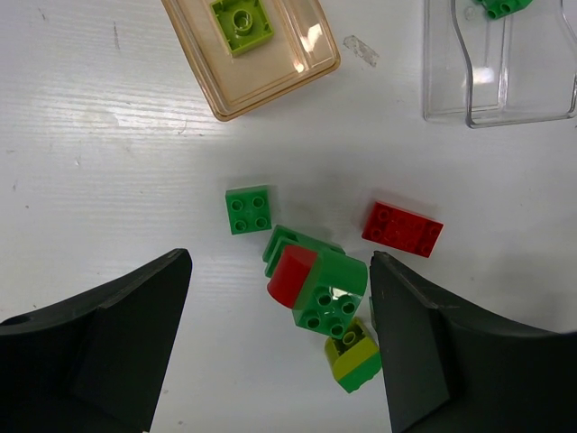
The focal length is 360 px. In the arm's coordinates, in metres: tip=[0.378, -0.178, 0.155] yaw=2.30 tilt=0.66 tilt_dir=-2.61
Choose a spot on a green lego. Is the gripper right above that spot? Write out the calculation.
Green lego: pixel (247, 203)
Spot straight below the gripper: (256, 203)
Offset right in the image ~ -0.006 m
Offset up in the image ~ 0.000 m
Image right, in the arm's axes = (cos(yaw), sin(yaw)) = (cos(2.30), sin(2.30)) = (-0.666, 0.746)
Image up, in the arm's axes = (-sin(yaw), cos(yaw)) = (-0.746, -0.666)
Move = offset right * image right + offset up * image up = -0.006 * (-0.666, 0.746) + 0.000 * (-0.746, -0.666) = (0.004, -0.004) m
Target = tip + move = (0.378, -0.178) + (0.004, -0.004) = (0.382, -0.182) m
Distance to move = sqrt(0.004**2 + (-0.004)**2) = 0.006 m
Lined up (within 0.02 m)? 0.006 < 0.02, so yes
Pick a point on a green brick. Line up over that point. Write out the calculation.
Green brick: pixel (329, 298)
Spot straight below the gripper: (256, 203)
Offset right in the image ~ 0.039 m
Offset up in the image ~ -0.042 m
Image right, in the arm's axes = (cos(yaw), sin(yaw)) = (cos(2.30), sin(2.30)) = (-0.666, 0.746)
Image up, in the arm's axes = (-sin(yaw), cos(yaw)) = (-0.746, -0.666)
Move = offset right * image right + offset up * image up = 0.039 * (-0.666, 0.746) + (-0.042) * (-0.746, -0.666) = (0.005, 0.057) m
Target = tip + move = (0.378, -0.178) + (0.005, 0.057) = (0.383, -0.121) m
Distance to move = sqrt(0.005**2 + 0.057**2) = 0.057 m
Already lined up (within 0.02 m)? 0.057 >= 0.02, so no
